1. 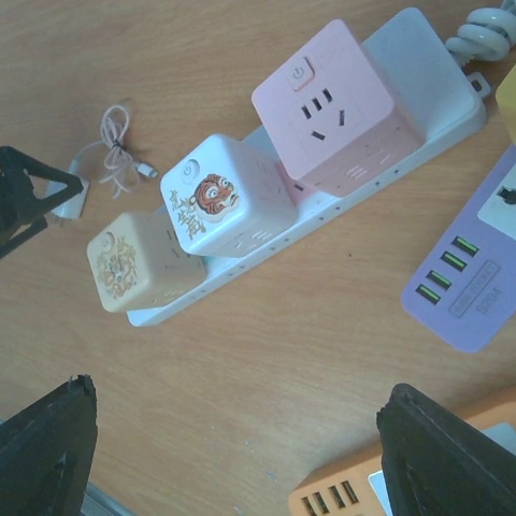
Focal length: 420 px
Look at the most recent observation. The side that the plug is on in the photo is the right.
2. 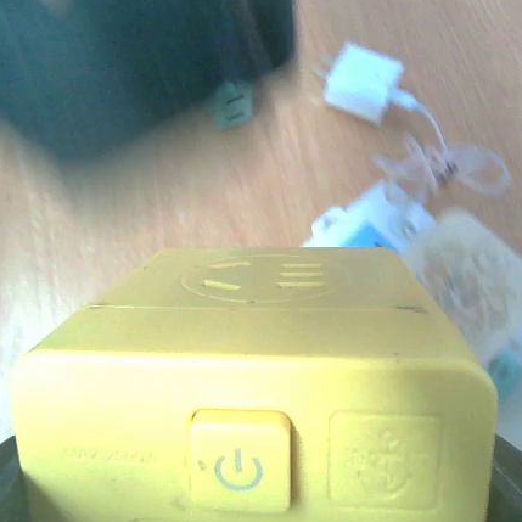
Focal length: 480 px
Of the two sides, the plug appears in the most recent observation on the right.
